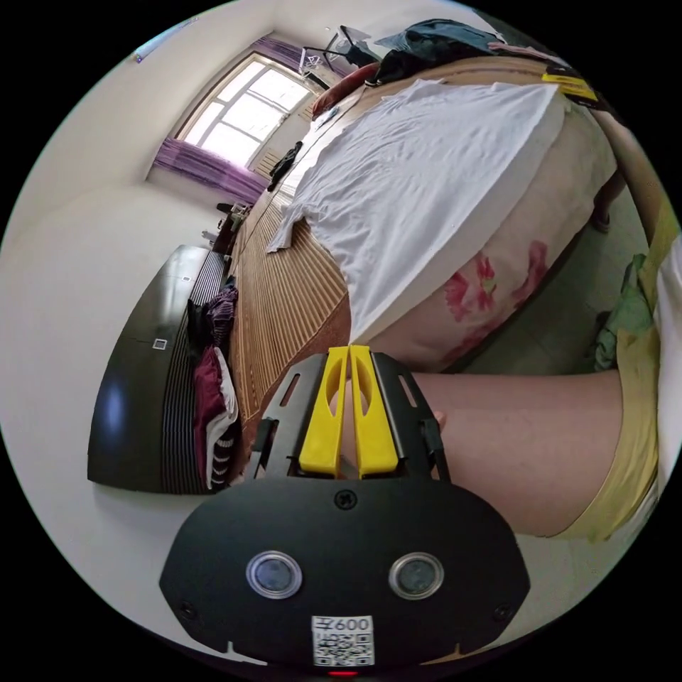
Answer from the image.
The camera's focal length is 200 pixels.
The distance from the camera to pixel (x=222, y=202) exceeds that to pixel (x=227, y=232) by 0.7 meters.
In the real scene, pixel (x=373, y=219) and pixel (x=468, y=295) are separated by 0.2 meters, point to point.
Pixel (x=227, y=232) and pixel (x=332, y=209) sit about 2.8 meters from each other.
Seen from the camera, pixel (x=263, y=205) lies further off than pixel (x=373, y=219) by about 0.9 meters.
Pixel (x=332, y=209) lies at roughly 0.4 meters from the camera.
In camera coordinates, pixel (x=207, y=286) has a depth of 1.7 meters.
